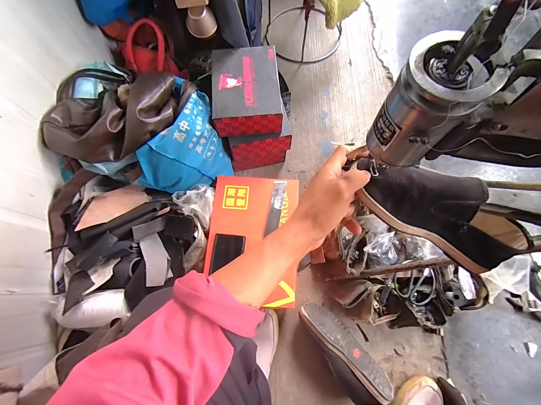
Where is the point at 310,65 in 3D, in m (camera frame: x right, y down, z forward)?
(0.141, -0.488, 0.896)

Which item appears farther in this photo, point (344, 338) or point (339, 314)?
point (339, 314)

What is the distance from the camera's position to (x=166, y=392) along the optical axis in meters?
0.207

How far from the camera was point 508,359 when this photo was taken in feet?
2.022

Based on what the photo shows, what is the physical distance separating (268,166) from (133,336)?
0.637m

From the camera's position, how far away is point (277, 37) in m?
0.921

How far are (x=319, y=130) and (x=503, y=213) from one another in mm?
594

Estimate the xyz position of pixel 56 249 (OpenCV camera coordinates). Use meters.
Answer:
(-0.472, 0.105, 0.555)

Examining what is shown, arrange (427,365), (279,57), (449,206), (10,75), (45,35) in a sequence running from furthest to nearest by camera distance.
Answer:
(279,57) → (427,365) → (45,35) → (10,75) → (449,206)

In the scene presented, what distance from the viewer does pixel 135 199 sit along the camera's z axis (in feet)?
2.001

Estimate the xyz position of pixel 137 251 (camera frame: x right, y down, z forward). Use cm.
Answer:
(-31.0, 11.4, 58.7)

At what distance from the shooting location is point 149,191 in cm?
64.3

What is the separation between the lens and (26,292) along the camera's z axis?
0.501 meters

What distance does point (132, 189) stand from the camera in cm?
61.9

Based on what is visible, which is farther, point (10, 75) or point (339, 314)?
point (339, 314)

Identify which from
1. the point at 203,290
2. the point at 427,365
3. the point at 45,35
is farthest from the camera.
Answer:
the point at 427,365

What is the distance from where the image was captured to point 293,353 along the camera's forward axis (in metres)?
0.641

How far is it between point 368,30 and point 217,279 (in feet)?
3.488

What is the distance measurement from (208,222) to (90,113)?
0.338 m

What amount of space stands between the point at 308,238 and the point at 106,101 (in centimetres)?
54.5

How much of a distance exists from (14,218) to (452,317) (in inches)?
39.67

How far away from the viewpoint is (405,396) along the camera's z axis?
583mm

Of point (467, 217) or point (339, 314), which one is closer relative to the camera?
point (467, 217)
